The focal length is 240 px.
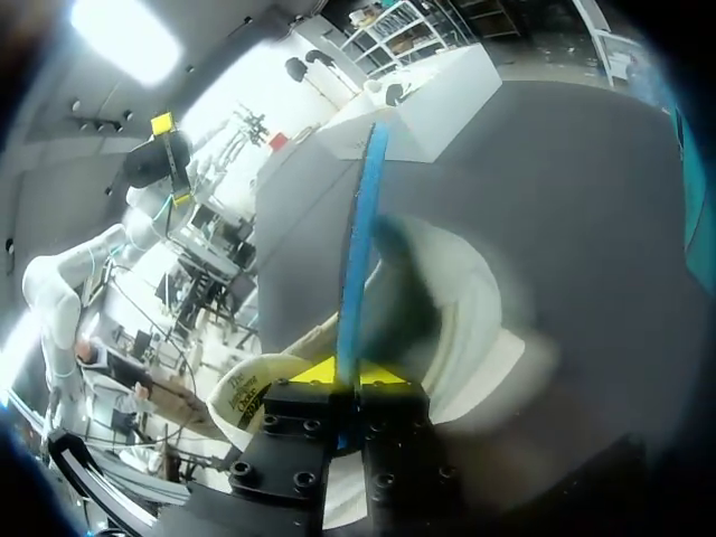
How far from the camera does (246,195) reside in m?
3.850

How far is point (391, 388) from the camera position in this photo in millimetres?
78

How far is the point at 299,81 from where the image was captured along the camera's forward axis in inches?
128.24

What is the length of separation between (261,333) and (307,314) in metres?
0.128

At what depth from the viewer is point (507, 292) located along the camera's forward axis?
153 mm

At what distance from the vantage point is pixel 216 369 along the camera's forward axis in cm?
202.7

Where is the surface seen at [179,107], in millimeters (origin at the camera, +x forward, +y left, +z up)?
(2652, 3118, 2974)

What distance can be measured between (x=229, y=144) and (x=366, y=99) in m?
2.070

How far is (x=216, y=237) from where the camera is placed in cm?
324.3

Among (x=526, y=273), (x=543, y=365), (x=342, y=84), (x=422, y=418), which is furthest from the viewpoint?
(x=342, y=84)

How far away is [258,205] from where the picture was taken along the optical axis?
1127mm

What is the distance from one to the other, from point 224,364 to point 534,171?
2.847 meters

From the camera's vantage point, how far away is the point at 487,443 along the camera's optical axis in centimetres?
10.5

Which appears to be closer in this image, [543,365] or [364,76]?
[543,365]

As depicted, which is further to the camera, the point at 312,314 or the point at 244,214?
the point at 244,214

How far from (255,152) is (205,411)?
12.906 ft

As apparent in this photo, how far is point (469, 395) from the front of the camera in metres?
0.129

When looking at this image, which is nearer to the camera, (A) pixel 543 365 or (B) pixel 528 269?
(A) pixel 543 365

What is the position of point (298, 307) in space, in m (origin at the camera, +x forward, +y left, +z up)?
(0.347, 0.079, -0.054)

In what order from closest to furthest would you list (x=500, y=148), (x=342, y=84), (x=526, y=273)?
(x=526, y=273) < (x=500, y=148) < (x=342, y=84)

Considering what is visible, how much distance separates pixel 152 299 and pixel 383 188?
5373mm

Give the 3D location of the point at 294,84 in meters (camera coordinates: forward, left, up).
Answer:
(3.334, 1.051, 3.512)

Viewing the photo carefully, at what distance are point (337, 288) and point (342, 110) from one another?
51.7 centimetres
